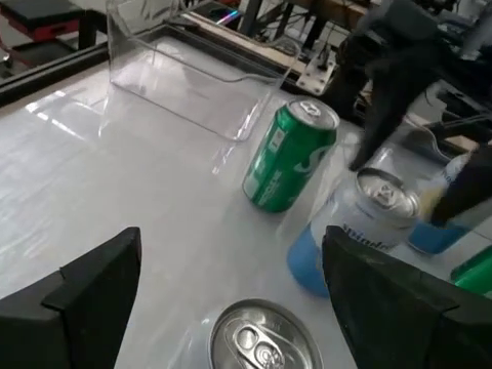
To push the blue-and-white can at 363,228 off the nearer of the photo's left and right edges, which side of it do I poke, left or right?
Left.

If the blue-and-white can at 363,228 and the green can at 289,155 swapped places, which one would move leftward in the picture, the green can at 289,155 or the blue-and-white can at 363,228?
The blue-and-white can.

